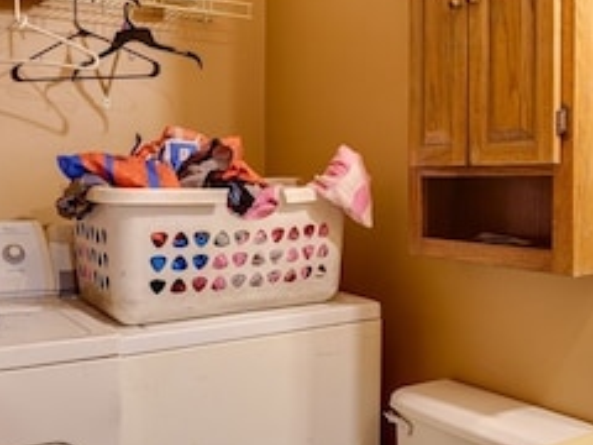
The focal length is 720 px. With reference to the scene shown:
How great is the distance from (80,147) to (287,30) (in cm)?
78

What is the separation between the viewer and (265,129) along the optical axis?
8.27 ft

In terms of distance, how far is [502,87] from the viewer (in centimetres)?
140

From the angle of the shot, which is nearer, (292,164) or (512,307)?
(512,307)

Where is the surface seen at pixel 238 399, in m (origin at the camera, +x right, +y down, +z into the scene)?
(-0.13, 0.39, 1.67)

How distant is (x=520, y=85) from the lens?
1.36 m

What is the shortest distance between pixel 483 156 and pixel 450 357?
61cm

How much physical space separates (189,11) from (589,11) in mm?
1337

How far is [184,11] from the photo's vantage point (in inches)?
89.0

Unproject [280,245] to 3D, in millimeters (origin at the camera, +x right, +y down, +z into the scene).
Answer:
(-38, 52, 1735)

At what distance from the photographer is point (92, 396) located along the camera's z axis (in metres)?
1.48

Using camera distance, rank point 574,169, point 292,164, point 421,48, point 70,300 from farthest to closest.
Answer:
point 292,164
point 70,300
point 421,48
point 574,169

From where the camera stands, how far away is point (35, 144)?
6.95 feet

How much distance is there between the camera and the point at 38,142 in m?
2.12

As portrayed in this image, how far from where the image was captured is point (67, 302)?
6.09 feet

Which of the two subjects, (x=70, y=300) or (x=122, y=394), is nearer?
(x=122, y=394)

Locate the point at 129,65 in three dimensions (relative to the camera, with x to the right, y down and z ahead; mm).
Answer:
(-523, -496, 2240)

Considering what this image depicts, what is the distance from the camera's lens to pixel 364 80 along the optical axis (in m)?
2.05

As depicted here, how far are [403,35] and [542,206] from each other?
63cm

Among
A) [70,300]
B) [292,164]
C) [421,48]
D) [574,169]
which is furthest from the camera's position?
[292,164]

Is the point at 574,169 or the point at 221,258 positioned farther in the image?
the point at 221,258

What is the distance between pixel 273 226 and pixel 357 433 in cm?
58

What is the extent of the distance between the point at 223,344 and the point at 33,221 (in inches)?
27.6
